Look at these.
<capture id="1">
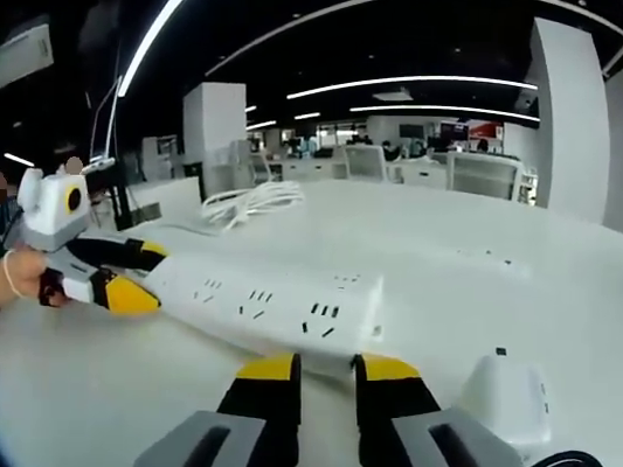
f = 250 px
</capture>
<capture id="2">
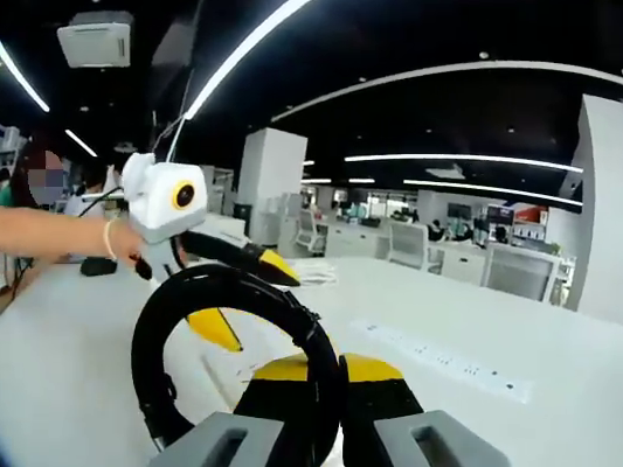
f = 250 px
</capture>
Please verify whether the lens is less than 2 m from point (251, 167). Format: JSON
{"result": false}

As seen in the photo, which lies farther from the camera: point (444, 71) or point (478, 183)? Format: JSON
{"result": "point (478, 183)"}

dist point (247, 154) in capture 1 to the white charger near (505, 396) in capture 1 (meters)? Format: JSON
{"result_m": 4.01}

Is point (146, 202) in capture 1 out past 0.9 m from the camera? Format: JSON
{"result": true}

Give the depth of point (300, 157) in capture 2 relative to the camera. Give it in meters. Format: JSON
{"result_m": 4.76}

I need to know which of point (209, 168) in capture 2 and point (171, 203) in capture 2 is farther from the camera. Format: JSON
{"result": "point (209, 168) in capture 2"}

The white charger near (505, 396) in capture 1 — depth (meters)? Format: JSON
{"result_m": 0.06}

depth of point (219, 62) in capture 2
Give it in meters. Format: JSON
{"result_m": 2.45}

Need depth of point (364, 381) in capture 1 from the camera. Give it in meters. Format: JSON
{"result_m": 0.08}

